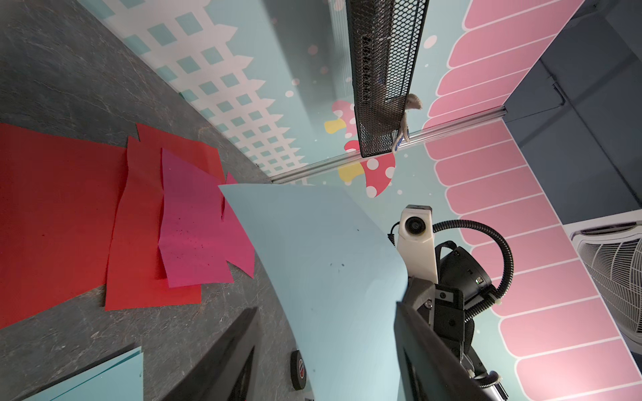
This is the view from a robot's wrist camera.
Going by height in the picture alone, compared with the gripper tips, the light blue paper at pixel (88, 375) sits lower.
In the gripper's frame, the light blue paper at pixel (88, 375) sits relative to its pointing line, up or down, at 0.14 meters down.
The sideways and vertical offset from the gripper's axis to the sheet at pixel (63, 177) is 0.26 meters left and 0.00 meters up.
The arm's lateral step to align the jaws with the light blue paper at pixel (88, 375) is 0.21 meters left.
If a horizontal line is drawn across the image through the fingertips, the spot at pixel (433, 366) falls below it.
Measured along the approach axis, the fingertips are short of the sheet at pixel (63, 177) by 0.14 meters.
